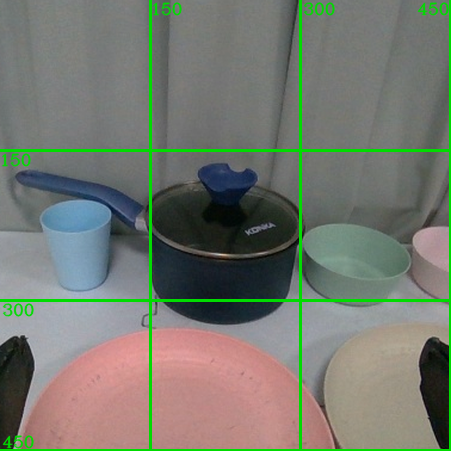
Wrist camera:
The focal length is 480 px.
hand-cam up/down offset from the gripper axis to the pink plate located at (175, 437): Down by 25.2 centimetres.
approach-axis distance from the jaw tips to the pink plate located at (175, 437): 17.0 centimetres.
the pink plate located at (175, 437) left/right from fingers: Left by 0.6 centimetres.
